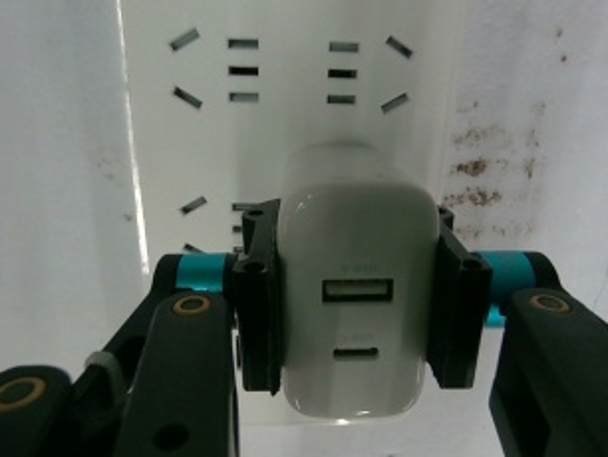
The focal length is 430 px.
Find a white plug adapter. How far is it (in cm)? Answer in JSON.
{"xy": [358, 217], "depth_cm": 8.5}
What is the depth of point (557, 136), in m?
0.152
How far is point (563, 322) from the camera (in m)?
0.069
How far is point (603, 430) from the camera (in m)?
0.049
